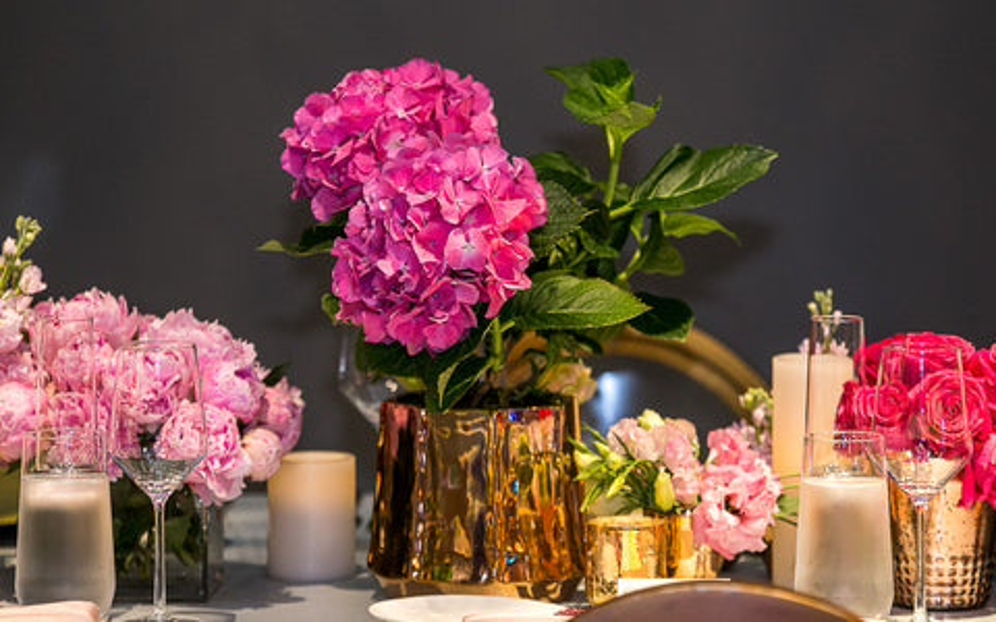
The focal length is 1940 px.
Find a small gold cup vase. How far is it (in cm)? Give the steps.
Pixel: (644, 552)
Edges: (588, 558), (714, 552)
Size in the image = sqrt((714 - 588)^2 + (558 - 552)^2) = 126 px
Real size: about 9.8 cm
Distance = focal length * real size / size in the image = 1940 * 9.8 / 126 = 150.9 cm
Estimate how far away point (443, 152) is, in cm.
144.6
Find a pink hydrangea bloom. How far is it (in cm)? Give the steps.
Pixel: (416, 202)
Edges: (366, 71), (465, 334)
Size in the image = sqrt((465 - 366)^2 + (334 - 71)^2) = 281 px
Real size: about 21.2 cm
Distance = focal length * real size / size in the image = 1940 * 21.2 / 281 = 146.4 cm
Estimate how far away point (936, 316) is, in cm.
195.8
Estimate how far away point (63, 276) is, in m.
1.97
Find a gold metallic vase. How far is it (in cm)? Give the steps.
Pixel: (478, 502)
Edges: (374, 490), (579, 515)
Size in the image = sqrt((579 - 374)^2 + (515 - 490)^2) = 207 px
Real size: about 16.4 cm
Distance = focal length * real size / size in the image = 1940 * 16.4 / 207 = 153.7 cm
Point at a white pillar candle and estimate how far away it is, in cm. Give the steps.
Pixel: (787, 453)
Edges: (785, 587), (789, 353)
Size in the image = sqrt((789 - 785)^2 + (587 - 353)^2) = 234 px
Real size: about 19.3 cm
Distance = focal length * real size / size in the image = 1940 * 19.3 / 234 = 160.0 cm
